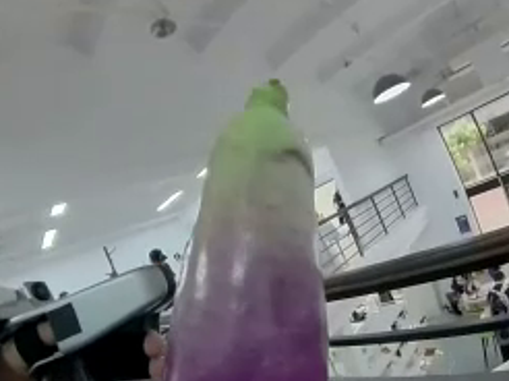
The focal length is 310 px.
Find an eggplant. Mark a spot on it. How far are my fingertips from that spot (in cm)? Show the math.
Where the fingertips would meet: pixel (227, 375), depth ≈ 10.7 cm
Eggplant: pixel (247, 353), depth ≈ 8.0 cm
Ahead = object depth − fingertip depth = 8.0 − 10.7 = -2.7 cm
Right of the fingertips ≈ 0.7 cm
Down from the fingertips ≈ -2.0 cm
Total distance = √(ahead² + right² + down²) = √((-2.7)² + 0.7² + (-2.0)²) = 3.4 cm
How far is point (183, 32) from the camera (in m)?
3.22
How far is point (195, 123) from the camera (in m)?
3.57
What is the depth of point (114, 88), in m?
2.84
